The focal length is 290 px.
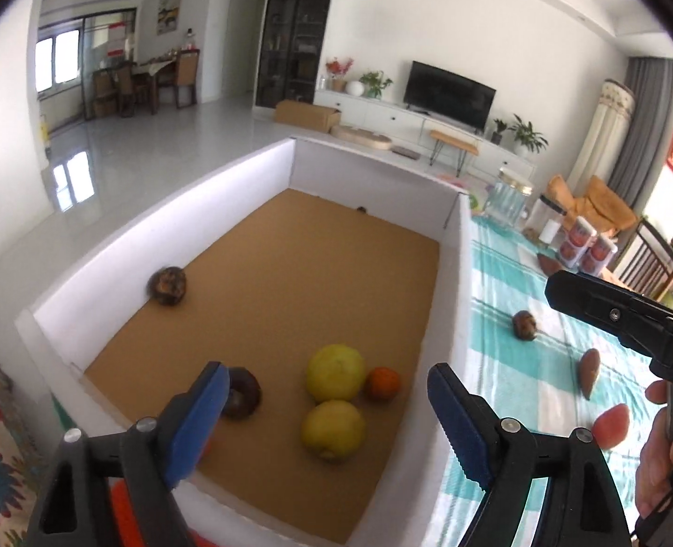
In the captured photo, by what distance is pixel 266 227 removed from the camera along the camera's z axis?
1.311ft

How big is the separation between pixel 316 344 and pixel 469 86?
2.95 meters

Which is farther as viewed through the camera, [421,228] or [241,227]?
[421,228]

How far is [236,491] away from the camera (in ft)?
0.53

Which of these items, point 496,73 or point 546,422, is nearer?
point 546,422

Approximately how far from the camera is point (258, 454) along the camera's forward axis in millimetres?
187

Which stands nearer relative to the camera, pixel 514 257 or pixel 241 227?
pixel 241 227

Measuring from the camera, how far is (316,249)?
0.38 m

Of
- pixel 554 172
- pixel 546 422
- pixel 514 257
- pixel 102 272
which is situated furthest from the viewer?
pixel 554 172

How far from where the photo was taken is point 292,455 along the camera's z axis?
0.19 metres

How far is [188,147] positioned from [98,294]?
2.32 metres

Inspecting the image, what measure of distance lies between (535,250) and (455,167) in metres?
2.32

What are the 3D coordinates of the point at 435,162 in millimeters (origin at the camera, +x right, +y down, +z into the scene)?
(961, -1072, 2530)

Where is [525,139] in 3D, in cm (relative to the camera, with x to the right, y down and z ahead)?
(181.7, -130.7, 211.2)

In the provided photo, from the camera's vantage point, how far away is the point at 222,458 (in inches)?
6.99

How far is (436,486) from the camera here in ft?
0.36

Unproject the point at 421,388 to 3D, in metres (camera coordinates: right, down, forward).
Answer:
(0.071, 0.094, 0.216)

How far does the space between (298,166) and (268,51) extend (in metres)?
3.19

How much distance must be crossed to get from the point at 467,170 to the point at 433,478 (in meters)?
2.93

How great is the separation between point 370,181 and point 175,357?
37.3cm

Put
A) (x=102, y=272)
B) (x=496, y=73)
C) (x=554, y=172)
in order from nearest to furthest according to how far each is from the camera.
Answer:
(x=102, y=272)
(x=496, y=73)
(x=554, y=172)

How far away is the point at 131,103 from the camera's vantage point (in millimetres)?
2756

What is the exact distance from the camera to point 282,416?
21.6 centimetres
